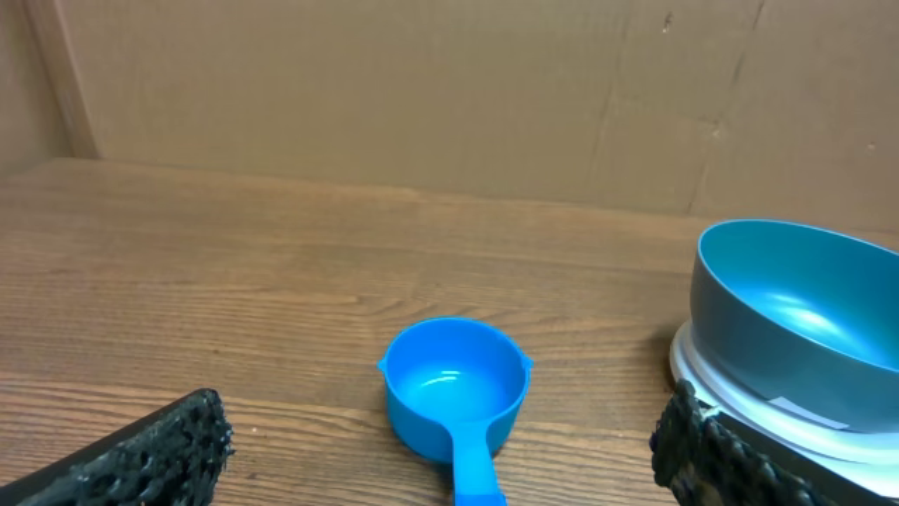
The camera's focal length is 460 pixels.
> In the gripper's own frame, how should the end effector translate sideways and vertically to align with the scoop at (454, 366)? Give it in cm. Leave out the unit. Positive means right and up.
+0.3, -13.4
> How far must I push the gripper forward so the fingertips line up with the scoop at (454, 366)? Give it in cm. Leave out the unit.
17.7
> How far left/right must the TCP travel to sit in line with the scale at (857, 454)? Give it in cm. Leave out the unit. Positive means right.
+23.1
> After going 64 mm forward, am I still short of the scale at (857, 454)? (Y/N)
Y.
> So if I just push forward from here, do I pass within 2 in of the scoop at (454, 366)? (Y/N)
N.
